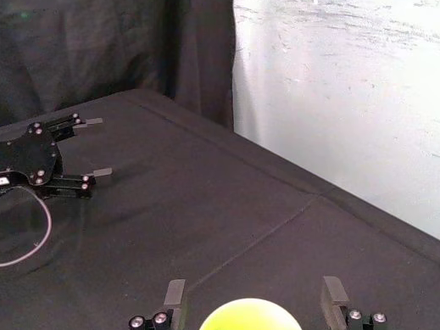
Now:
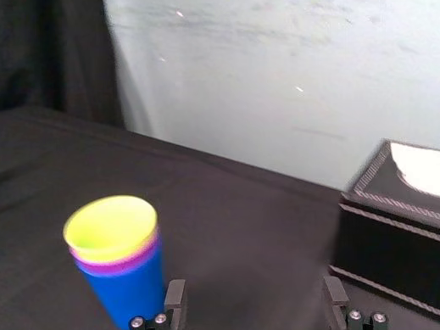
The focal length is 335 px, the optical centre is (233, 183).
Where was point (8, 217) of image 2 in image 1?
[118, 230]
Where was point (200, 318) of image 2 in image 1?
out of view
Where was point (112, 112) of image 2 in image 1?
[222, 102]
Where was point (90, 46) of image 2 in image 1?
[210, 31]
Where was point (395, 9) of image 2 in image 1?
out of view
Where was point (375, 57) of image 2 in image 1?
out of view
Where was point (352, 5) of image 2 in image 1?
out of view
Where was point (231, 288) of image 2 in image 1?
out of view
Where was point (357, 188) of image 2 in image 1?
out of view
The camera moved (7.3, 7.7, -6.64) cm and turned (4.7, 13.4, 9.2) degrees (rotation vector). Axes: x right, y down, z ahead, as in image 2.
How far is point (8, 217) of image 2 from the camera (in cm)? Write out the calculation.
Match in image 1: (118, 230)
Lens distortion: small
Without the rotation = (118, 230) rotated by (-4.7, -13.4, -9.2) degrees = (31, 293)
Disparity in y = 293 − 217 = 76 px
Pixels from centre = 293 − 183 = 110 px
Depth = (focal length × move down − pixels from centre × move ahead) / disparity = (335 × 7.7 − 110 × (-6.64)) / 76 = (2579.5 − (-730.4)) / 76 = 3309.9 / 76 = 43.6 cm
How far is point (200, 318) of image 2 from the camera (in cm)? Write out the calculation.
Match in image 1: out of view, so can't triangulate
Estimated depth ≈ 29.2 cm
